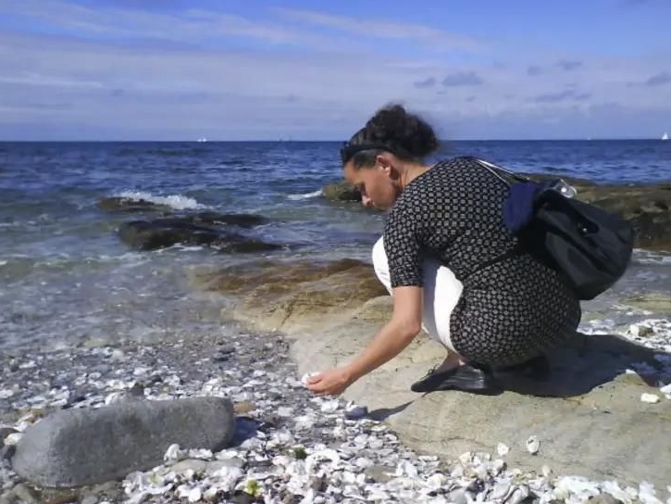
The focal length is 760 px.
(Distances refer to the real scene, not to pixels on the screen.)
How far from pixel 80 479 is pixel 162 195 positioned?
23238 mm

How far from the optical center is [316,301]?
796 cm

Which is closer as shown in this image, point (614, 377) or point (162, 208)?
point (614, 377)

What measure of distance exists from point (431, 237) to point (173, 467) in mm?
1701

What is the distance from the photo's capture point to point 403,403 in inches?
179

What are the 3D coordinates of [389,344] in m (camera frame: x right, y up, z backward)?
(0.26, -0.44, -3.68)

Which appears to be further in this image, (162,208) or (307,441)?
(162,208)

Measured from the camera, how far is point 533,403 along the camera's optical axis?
13.6 ft

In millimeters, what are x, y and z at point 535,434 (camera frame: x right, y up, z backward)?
(1016, -929, -3872)

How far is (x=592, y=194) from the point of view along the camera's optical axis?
18.3m

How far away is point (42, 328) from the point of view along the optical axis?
24.5 ft

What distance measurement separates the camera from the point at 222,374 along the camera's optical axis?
5.73 metres

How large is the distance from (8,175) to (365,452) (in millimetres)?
33301

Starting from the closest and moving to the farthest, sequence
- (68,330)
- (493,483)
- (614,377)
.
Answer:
(493,483)
(614,377)
(68,330)

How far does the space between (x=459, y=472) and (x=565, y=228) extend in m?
1.28

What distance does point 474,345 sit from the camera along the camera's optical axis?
3904mm

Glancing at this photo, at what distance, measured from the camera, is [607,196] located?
17.2m

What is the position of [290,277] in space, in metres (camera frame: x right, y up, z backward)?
(-0.56, -0.32, -9.46)

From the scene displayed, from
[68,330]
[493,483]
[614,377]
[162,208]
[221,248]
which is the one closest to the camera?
[493,483]

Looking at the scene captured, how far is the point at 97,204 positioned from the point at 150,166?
79.9 ft

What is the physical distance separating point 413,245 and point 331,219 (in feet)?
52.4

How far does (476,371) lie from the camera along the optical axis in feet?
13.8

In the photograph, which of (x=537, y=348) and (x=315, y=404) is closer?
(x=537, y=348)
